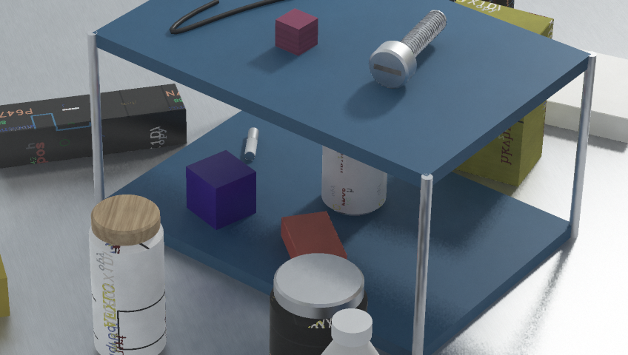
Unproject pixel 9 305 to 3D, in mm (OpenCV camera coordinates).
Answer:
(-266, 112, 1898)

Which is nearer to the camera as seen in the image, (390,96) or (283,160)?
(390,96)

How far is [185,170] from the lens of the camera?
2076 millimetres

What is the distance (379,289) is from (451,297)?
6.4 centimetres

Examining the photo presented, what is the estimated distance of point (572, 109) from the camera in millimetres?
2157

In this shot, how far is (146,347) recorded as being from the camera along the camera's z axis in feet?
6.033

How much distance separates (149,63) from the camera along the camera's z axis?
1.897 metres

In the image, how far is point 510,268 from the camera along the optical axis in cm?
195.3

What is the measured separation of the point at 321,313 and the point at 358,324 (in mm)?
106

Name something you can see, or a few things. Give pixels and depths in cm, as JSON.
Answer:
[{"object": "block", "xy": [296, 32], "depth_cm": 188.8}, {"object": "jar", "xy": [312, 302], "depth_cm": 170.2}]

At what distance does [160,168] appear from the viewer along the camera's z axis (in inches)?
81.82

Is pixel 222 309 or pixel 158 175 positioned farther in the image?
pixel 158 175

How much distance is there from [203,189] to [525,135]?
1.031 ft

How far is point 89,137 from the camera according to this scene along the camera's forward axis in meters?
2.104

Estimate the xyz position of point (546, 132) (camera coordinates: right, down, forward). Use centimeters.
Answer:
(23.1, -4.5, 216.7)

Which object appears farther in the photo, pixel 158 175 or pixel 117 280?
pixel 158 175

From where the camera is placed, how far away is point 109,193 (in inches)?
81.30

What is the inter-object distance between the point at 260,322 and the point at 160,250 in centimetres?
14.6
